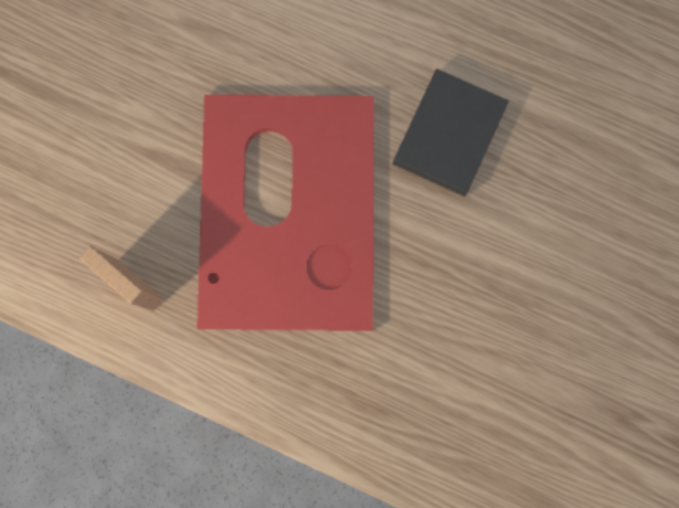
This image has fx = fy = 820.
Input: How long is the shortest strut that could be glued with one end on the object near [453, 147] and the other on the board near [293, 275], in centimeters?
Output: 1.7 centimeters
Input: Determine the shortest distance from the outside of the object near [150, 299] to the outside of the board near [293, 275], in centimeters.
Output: 3.1 centimeters
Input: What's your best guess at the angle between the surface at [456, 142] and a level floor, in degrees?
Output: 0 deg
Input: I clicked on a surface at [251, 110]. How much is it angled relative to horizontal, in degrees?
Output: 0 deg
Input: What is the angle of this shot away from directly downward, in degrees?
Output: 8 deg
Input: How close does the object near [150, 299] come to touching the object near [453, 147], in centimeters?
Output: 23.2 centimeters
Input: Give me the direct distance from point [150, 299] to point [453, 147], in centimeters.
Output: 28.8 centimeters
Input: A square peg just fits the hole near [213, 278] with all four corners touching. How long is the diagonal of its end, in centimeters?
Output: 1.0 centimeters
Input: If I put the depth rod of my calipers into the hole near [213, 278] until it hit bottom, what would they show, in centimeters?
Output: 0.7 centimeters
